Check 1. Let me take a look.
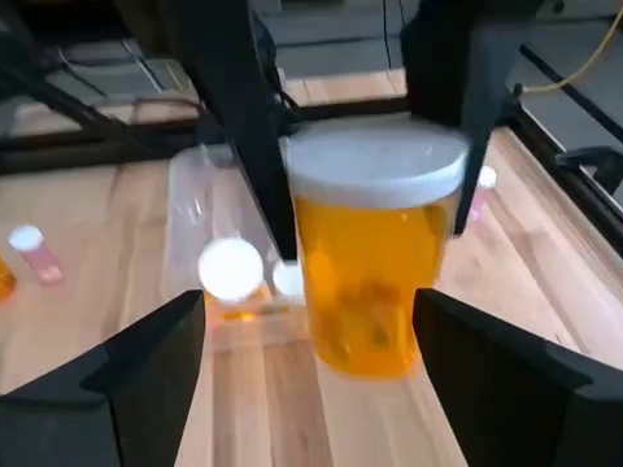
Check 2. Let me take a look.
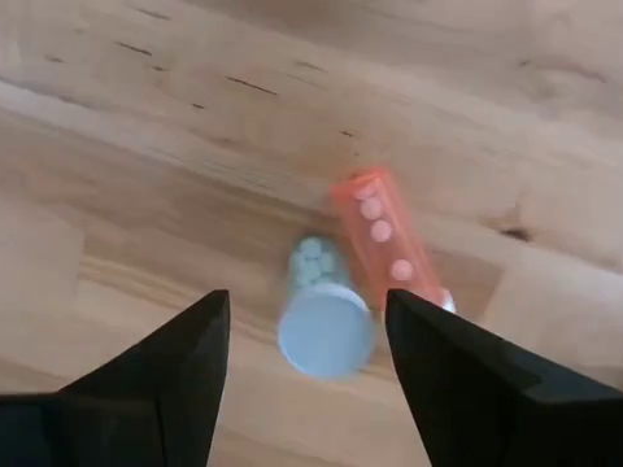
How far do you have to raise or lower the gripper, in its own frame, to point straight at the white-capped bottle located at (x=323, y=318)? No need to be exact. 3 mm down
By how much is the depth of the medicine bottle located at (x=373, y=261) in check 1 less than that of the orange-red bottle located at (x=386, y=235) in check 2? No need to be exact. 58 mm
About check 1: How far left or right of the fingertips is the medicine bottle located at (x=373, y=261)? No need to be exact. 16 mm right
